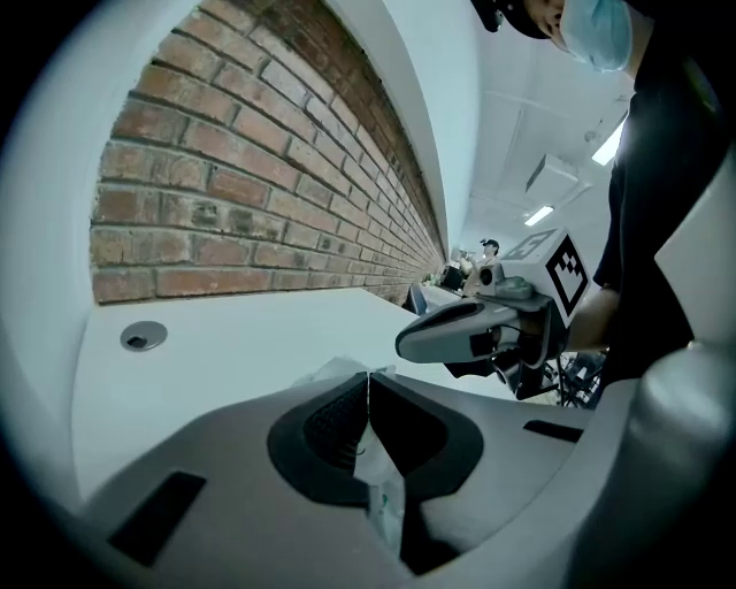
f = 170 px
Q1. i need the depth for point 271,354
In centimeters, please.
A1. 22.8 centimeters or so.

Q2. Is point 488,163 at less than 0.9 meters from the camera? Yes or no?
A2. No.

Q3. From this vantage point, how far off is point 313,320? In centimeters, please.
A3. Estimated at 37.8 centimeters.

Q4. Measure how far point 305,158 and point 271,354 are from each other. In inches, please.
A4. Roughly 16.2 inches in a straight line.

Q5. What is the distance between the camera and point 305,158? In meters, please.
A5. Approximately 0.326 meters.

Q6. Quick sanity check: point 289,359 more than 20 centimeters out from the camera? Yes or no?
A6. Yes.

